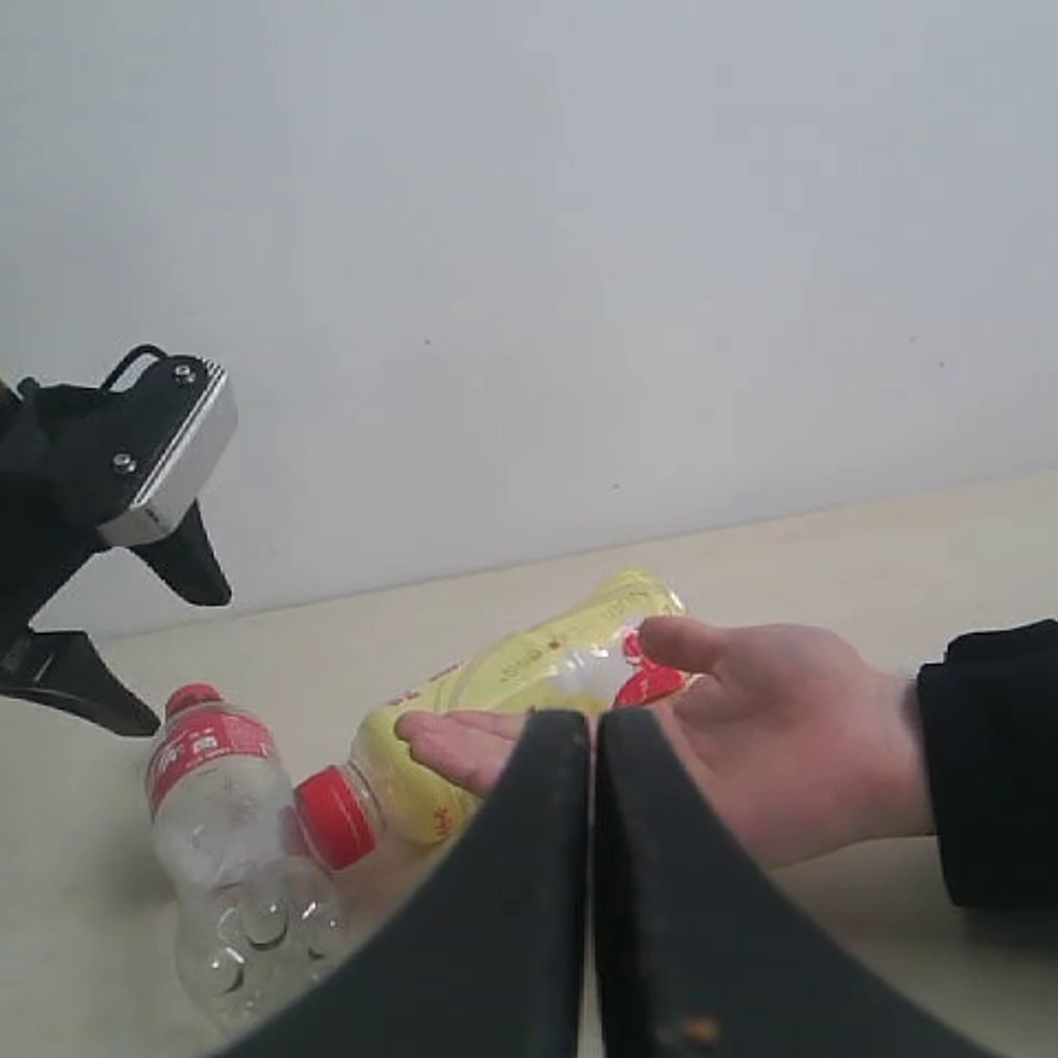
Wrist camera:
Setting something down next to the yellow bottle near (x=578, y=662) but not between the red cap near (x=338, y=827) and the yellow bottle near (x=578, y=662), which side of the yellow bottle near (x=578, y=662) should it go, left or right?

right

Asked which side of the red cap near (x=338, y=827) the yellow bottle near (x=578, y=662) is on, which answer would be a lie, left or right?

left

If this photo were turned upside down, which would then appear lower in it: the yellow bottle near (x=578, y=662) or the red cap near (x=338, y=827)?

the yellow bottle

